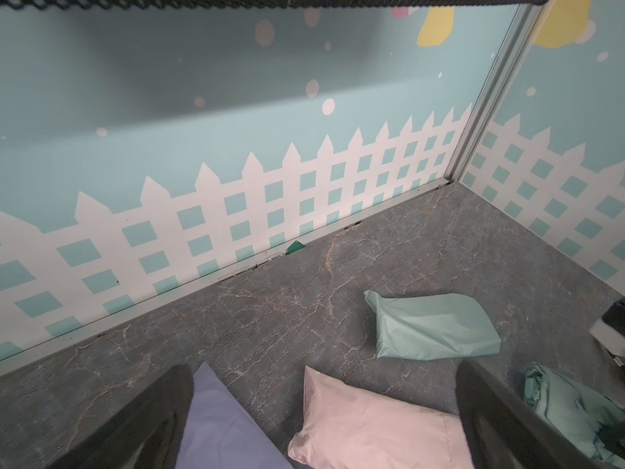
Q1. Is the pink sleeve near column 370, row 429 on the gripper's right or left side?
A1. Easy: right.

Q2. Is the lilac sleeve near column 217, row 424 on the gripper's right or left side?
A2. Easy: left.

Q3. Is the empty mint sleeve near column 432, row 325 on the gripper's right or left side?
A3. Easy: right.

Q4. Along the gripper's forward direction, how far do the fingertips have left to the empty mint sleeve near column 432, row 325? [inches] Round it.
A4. Around 8 in to go.

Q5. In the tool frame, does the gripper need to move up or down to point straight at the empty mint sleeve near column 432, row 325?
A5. It's down.

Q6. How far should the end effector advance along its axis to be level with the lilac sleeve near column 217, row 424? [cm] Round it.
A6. Estimated 9 cm.

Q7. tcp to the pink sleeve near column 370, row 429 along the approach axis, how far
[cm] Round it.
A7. About 9 cm.

